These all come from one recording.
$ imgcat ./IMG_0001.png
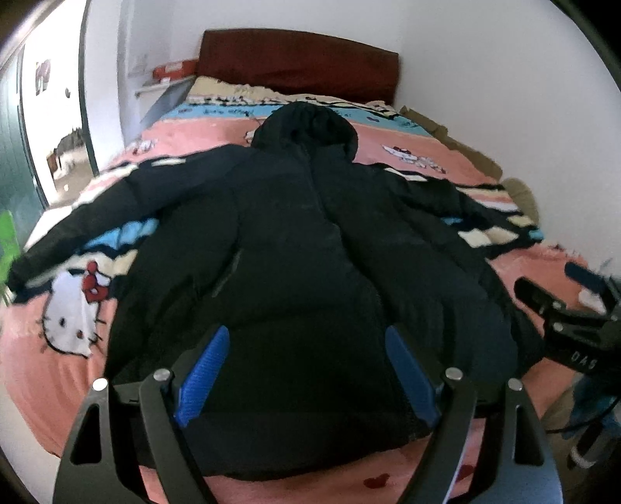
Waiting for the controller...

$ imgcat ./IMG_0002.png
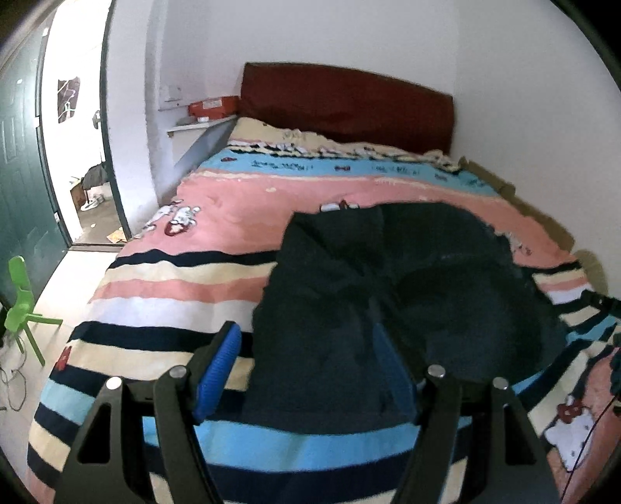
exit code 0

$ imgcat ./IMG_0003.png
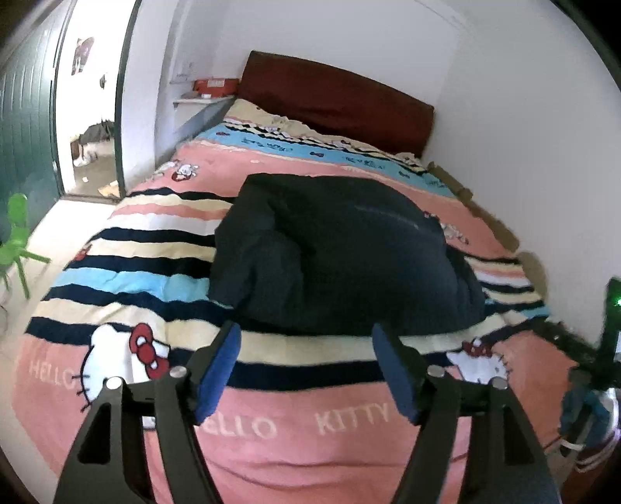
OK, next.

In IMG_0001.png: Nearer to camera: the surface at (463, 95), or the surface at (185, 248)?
the surface at (185, 248)
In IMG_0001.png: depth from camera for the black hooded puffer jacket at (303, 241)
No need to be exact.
265 mm
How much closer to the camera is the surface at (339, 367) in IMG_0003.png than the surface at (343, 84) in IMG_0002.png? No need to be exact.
861 mm
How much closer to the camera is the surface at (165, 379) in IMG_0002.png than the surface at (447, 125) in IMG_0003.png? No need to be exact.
1286 mm
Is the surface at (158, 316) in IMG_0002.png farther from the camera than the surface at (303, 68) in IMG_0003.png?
no
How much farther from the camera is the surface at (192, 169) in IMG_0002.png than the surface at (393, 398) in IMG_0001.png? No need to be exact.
1097 mm
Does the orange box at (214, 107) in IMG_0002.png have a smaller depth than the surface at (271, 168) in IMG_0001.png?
no
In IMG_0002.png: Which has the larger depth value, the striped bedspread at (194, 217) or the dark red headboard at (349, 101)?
the dark red headboard
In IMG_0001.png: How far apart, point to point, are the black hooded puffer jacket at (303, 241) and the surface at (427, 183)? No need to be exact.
389 mm
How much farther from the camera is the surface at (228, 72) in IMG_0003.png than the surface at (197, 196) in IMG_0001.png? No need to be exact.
932 mm
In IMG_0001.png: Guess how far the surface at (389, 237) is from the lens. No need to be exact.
306 mm
